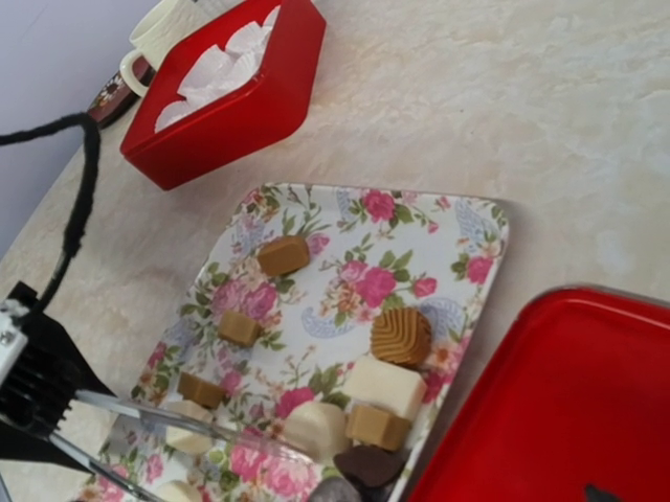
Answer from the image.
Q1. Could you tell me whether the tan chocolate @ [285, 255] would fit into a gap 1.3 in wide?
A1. Yes

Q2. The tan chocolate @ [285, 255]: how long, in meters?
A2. About 0.033 m

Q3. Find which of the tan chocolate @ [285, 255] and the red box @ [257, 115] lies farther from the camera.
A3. The red box

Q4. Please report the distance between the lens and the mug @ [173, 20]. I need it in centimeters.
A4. About 59.1 cm

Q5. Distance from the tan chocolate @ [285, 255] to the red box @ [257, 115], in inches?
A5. About 5.8 in

